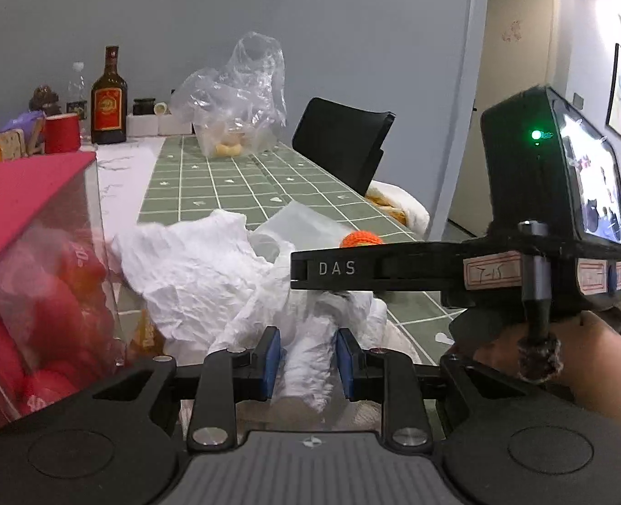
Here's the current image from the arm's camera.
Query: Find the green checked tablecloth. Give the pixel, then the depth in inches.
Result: [219, 180], 19.3 inches
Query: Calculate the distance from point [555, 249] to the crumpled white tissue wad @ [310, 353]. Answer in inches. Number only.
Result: 3.8
